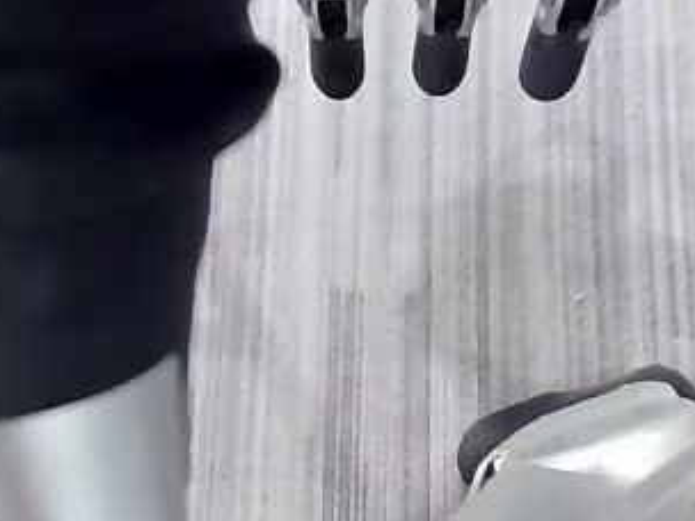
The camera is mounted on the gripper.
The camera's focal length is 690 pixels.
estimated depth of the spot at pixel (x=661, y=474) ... 19 centimeters
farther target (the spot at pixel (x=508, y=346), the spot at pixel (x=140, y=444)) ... the spot at pixel (x=508, y=346)
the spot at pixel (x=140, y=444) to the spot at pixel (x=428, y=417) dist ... 56 centimeters
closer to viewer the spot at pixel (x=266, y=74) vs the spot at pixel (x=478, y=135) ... the spot at pixel (x=266, y=74)
